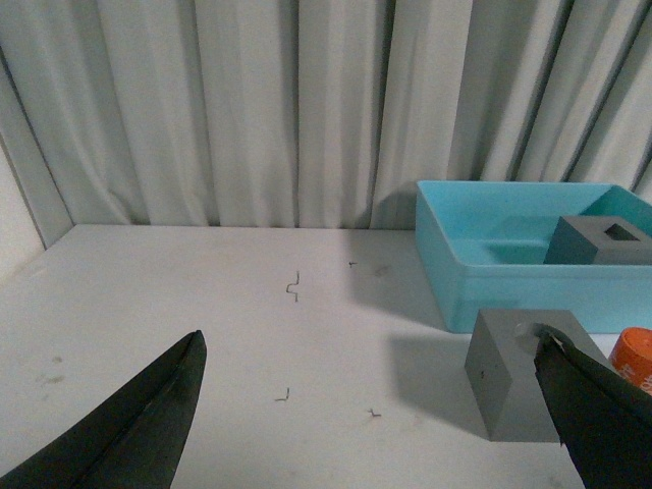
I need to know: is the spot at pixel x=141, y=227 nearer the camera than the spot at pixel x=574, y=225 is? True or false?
False
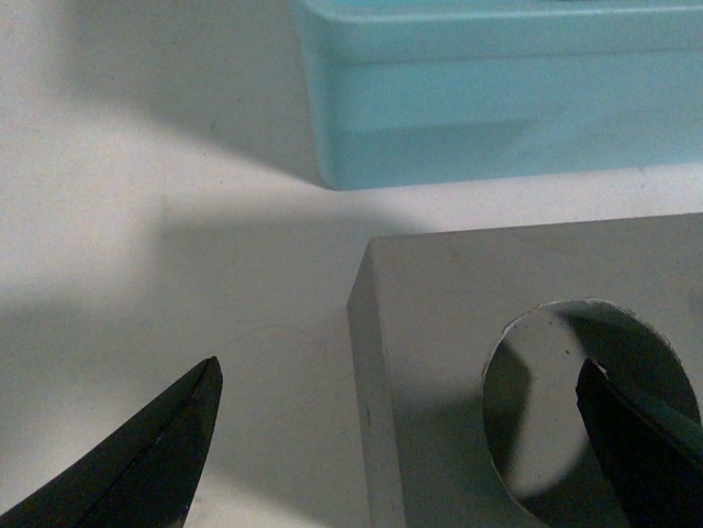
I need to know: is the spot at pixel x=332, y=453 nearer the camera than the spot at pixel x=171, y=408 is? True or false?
False
